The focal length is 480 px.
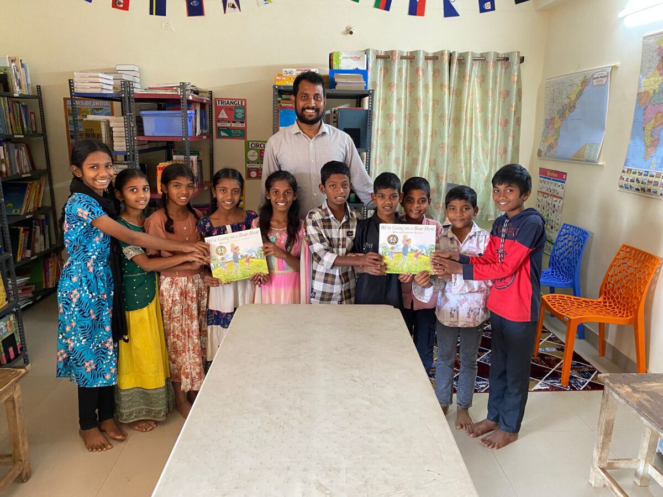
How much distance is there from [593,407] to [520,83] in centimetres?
280

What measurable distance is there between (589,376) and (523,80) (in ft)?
8.64

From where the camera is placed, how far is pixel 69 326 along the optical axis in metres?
2.10

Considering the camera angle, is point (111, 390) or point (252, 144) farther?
point (252, 144)

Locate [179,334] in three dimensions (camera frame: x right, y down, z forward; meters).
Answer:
(-0.76, 0.43, 2.37)

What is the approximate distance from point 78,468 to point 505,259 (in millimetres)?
2083

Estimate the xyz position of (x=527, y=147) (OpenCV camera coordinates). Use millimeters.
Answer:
(1822, -935, 4410)

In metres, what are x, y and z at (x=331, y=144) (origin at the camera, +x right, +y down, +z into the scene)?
(0.00, -0.58, 2.66)

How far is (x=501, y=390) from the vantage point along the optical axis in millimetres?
2303

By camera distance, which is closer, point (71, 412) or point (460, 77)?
point (71, 412)

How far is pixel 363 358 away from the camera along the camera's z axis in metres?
1.54

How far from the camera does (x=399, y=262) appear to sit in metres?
2.04

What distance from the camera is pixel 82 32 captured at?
4.04 m

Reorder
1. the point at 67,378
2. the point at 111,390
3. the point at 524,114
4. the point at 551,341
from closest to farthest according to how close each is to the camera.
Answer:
the point at 111,390
the point at 67,378
the point at 551,341
the point at 524,114

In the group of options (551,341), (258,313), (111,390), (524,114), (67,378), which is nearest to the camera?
(258,313)

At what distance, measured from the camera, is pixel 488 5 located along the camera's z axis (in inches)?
152

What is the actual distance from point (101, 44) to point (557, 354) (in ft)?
14.4

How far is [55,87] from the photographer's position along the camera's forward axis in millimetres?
4156

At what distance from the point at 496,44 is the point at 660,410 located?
3483 mm

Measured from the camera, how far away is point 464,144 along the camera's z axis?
13.9 ft

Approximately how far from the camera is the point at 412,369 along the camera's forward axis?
147cm

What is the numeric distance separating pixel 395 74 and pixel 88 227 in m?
2.93

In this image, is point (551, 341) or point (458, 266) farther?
point (551, 341)
